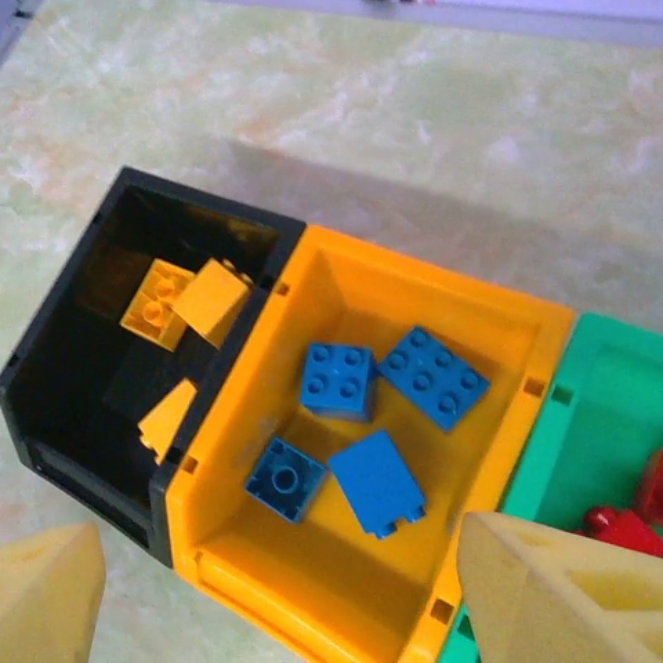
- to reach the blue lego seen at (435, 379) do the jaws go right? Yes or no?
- Yes.
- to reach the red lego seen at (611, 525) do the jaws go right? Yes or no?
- Yes.
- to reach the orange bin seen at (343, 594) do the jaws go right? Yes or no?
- Yes.
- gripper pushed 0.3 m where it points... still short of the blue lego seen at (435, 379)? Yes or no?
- No.
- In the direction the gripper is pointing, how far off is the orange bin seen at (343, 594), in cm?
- Roughly 11.9 cm.
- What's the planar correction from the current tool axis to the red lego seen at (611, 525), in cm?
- 13.8 cm to the right, 9.1 cm down.
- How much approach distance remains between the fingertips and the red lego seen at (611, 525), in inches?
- Approximately 3.8 in.
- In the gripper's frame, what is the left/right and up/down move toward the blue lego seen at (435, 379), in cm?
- 8.2 cm to the right, 6.2 cm down.
